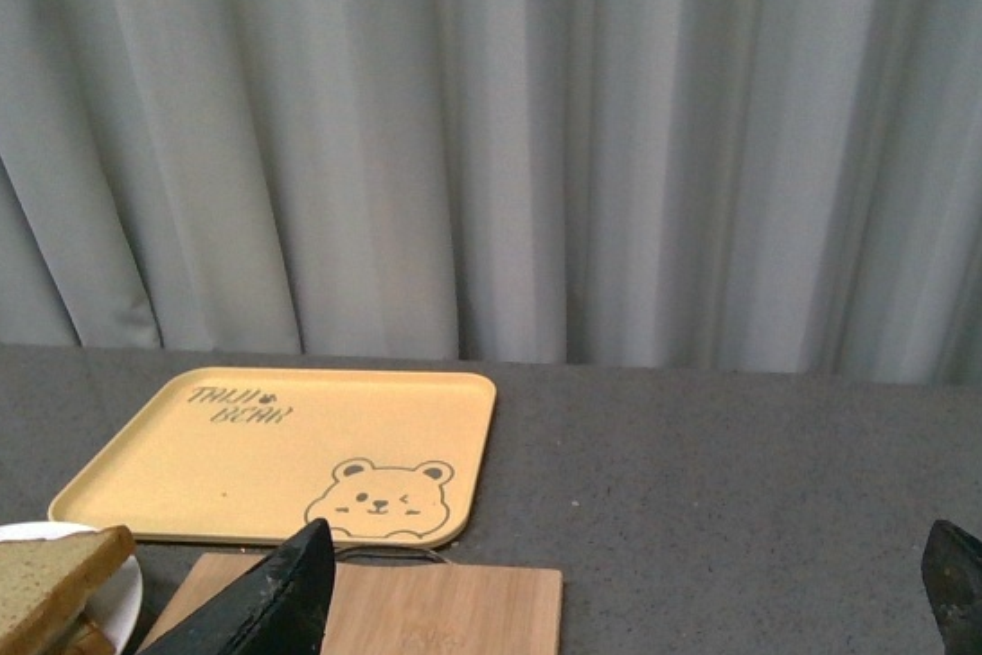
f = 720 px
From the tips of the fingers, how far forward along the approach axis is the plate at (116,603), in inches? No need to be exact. 9
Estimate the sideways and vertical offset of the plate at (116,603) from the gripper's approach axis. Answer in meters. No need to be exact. left 0.27, down 0.26
